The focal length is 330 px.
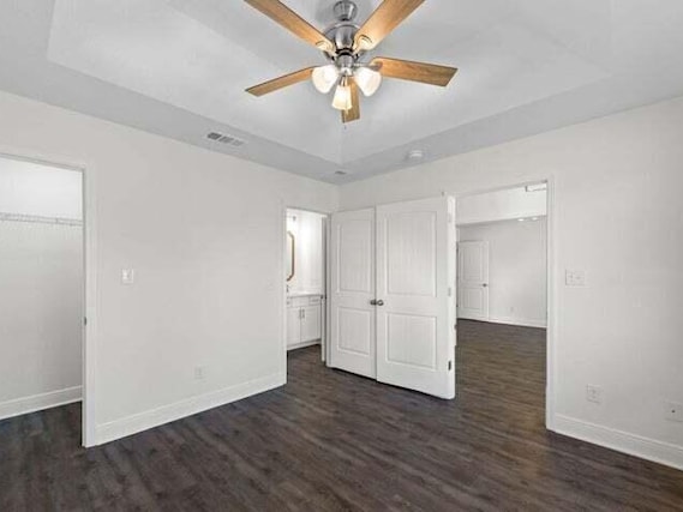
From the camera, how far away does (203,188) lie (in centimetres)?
318

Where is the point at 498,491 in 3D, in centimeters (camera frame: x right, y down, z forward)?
(95, 143, 206)

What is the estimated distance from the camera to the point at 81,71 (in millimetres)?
1919

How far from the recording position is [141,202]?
2.75 m

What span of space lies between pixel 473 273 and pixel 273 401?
657 cm

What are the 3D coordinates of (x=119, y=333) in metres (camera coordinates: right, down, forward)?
(-1.82, 0.64, 2.61)

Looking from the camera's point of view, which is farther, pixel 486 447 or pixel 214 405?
pixel 214 405

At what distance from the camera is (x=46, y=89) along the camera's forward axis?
210 cm

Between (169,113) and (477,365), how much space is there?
463cm

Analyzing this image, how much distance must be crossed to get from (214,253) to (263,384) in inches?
61.5

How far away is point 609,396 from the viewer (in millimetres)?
2625

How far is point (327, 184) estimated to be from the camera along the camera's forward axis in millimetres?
4476

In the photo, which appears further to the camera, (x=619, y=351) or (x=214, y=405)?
(x=214, y=405)

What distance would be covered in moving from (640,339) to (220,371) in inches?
139

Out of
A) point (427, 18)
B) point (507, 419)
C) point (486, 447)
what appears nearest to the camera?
point (427, 18)

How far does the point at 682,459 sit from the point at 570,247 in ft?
5.14

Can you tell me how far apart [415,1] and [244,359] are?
3.32m

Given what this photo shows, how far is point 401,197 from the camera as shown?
3.96 meters

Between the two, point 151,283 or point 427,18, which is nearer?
point 427,18

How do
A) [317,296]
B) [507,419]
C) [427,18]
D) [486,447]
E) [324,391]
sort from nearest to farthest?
1. [427,18]
2. [486,447]
3. [507,419]
4. [324,391]
5. [317,296]

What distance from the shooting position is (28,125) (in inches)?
87.1

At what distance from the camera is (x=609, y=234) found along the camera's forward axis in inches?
104

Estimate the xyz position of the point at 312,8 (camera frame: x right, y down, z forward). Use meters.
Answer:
(-0.18, -1.45, 1.94)
